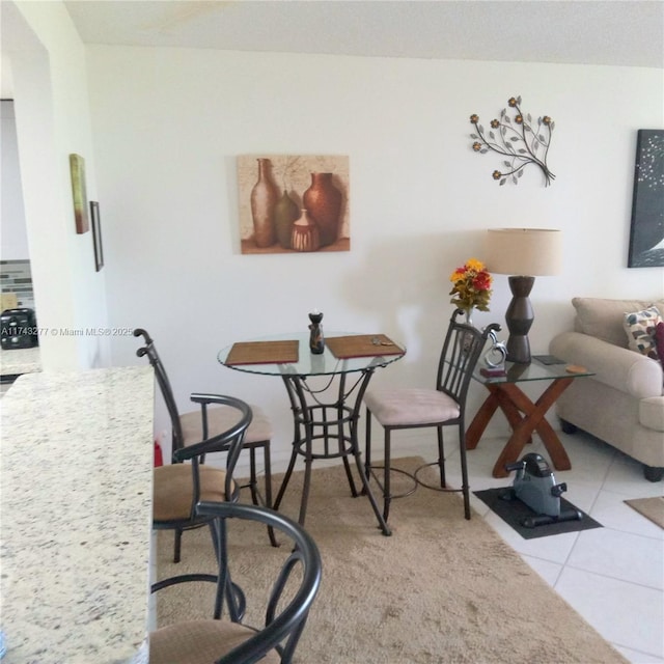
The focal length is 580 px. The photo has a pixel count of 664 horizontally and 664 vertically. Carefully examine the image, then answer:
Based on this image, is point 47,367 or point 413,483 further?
point 413,483

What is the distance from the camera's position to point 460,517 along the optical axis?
2.81m

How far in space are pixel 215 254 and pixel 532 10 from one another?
6.45 ft

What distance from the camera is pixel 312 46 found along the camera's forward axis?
9.87 ft

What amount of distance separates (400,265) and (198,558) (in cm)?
198

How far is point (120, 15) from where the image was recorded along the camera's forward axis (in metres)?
2.53

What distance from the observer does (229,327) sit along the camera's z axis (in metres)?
3.33

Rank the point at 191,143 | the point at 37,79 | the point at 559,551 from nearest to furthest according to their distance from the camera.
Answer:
the point at 37,79 < the point at 559,551 < the point at 191,143

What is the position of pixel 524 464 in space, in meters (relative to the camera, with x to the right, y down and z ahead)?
(0.94, 0.65, 2.82)

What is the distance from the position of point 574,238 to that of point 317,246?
1.71 meters

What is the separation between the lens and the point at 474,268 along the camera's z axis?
3.22m

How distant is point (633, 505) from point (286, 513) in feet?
5.77

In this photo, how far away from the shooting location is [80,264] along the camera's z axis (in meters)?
2.40

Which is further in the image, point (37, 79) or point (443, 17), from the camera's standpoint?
point (443, 17)

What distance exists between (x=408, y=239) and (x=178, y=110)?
1.47m

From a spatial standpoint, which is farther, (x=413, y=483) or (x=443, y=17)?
(x=413, y=483)

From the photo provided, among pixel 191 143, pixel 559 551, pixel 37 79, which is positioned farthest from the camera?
pixel 191 143

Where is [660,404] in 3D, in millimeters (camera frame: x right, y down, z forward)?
(1735, 381, 3039)

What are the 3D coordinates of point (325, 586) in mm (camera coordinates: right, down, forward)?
(-27, 1021, 2305)

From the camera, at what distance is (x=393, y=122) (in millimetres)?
3309

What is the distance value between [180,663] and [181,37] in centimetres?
274

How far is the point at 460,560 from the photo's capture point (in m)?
2.46

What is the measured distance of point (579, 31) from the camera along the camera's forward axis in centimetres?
289
